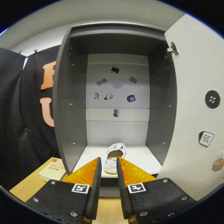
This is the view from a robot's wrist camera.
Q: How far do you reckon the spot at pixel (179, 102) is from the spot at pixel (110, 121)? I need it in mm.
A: 336 mm
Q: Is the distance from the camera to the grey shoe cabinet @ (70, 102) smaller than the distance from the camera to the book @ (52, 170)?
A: yep
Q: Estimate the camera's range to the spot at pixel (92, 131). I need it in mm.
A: 501 mm
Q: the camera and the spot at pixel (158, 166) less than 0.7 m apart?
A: yep
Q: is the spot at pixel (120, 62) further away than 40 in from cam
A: nope
